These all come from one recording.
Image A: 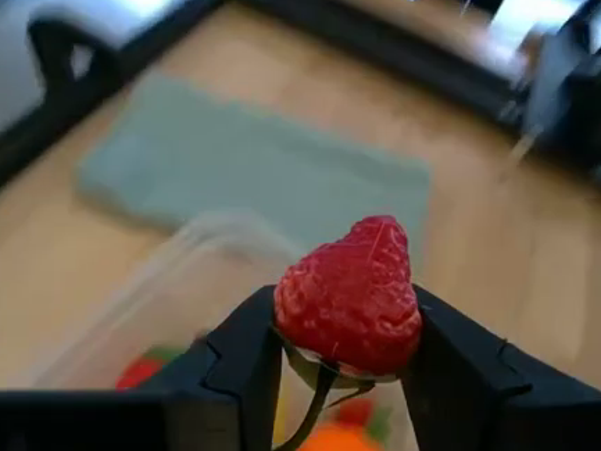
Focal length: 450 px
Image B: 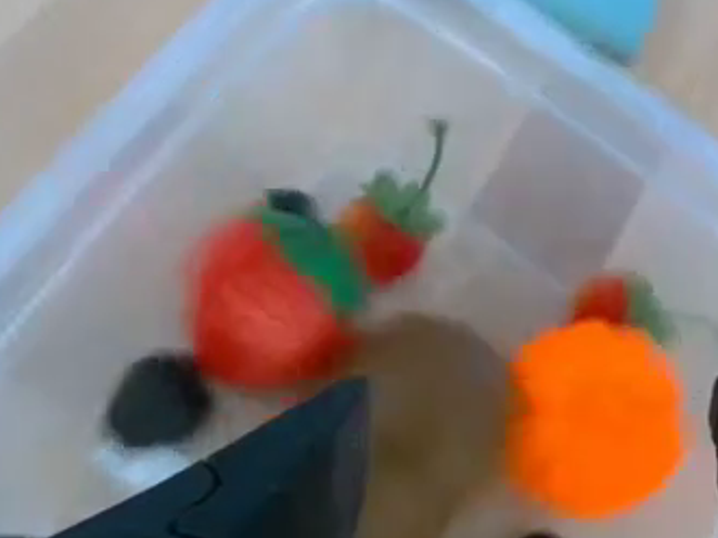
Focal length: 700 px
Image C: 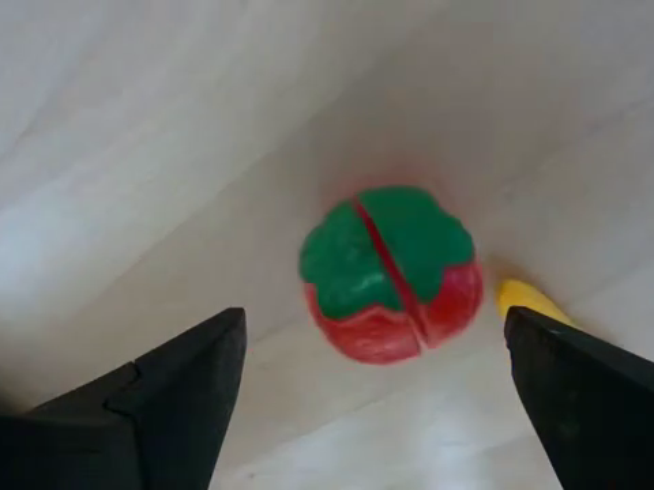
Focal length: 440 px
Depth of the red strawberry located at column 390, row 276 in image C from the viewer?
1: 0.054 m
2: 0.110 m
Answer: 2
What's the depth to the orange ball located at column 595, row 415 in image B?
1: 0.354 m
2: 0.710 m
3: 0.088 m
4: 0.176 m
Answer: 4
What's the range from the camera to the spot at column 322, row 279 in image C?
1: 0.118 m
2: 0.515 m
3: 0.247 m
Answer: 1
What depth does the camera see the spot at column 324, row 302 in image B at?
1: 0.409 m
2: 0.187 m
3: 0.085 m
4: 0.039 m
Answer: 2
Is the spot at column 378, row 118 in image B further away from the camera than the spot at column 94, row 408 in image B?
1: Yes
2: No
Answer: 1
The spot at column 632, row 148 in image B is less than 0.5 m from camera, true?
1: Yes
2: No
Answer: 1
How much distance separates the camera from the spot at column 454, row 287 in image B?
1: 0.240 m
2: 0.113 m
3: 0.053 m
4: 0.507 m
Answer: 1
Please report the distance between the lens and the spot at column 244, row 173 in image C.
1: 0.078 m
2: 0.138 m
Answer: 2
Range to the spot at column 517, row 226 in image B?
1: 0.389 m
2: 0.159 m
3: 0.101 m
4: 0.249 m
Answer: 4
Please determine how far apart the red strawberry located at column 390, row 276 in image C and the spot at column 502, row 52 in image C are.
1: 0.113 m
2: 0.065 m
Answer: 2
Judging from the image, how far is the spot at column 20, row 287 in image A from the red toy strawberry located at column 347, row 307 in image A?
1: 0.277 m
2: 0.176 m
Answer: 1
